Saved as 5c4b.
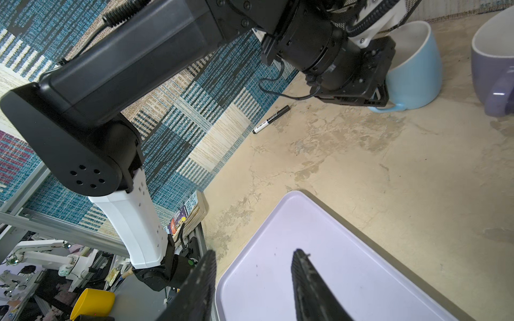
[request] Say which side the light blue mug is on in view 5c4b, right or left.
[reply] right
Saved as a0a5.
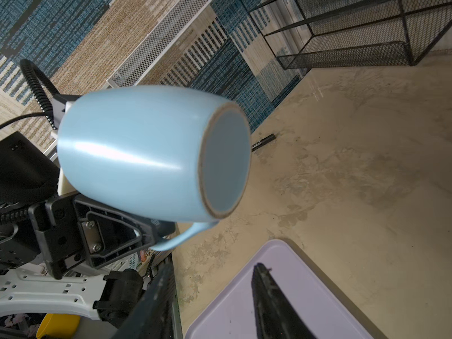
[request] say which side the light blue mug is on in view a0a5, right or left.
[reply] left
